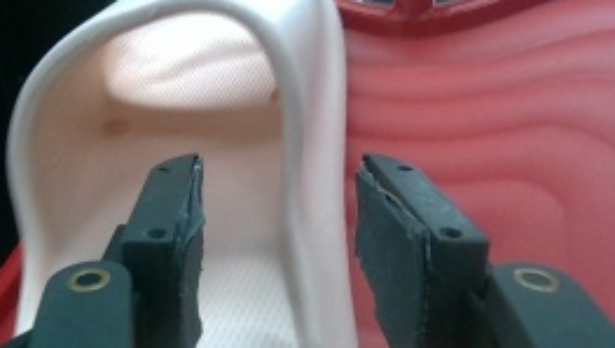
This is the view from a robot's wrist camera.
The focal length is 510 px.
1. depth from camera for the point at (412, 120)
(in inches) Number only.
8.0
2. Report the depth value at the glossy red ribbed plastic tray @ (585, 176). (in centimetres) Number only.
17.6
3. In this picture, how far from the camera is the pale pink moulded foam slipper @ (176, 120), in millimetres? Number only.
169
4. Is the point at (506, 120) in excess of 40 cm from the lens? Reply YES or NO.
NO
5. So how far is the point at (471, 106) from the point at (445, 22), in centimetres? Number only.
4.1
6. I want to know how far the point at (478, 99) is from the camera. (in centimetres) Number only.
20.3
